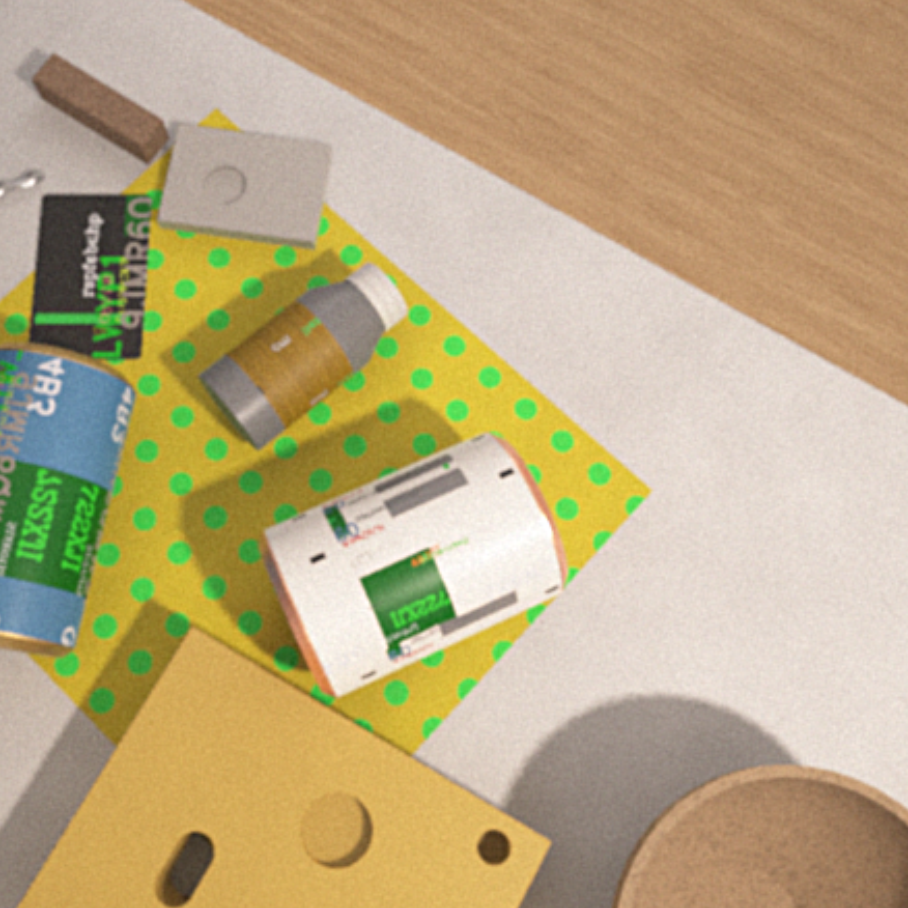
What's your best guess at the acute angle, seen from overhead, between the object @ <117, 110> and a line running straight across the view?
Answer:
33°
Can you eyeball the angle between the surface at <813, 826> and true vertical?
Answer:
37°
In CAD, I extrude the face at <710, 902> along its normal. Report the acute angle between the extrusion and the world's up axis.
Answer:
0°
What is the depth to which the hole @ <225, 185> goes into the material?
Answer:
0.3 cm
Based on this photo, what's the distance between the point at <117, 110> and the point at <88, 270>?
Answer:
7.9 cm
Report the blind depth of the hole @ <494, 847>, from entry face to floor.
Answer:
1.6 cm
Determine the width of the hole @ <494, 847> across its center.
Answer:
1.3 cm
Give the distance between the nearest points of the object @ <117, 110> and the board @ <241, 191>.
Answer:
0.5 cm
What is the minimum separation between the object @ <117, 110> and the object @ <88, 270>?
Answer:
1.6 cm
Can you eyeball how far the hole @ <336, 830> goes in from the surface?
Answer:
0.7 cm
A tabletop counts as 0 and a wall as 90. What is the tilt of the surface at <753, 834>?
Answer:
44°
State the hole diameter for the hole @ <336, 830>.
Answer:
2.9 cm
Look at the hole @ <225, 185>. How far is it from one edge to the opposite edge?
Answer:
2.1 cm
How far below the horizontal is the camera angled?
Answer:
75°
